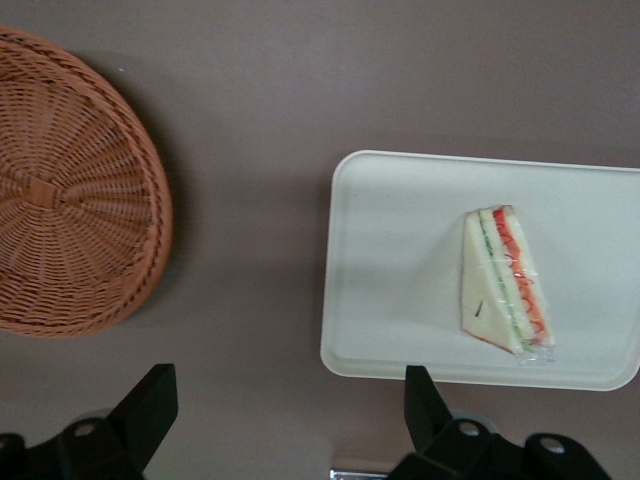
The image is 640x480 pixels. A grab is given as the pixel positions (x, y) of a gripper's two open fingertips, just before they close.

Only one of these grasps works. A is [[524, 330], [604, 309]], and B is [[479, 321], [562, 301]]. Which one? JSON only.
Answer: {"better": "B", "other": "finger_hits_object"}

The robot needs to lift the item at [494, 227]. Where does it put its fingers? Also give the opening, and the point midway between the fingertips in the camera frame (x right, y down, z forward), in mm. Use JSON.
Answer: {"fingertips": [[480, 350], [557, 335]], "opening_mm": 72, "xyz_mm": [184, 92, 362]}

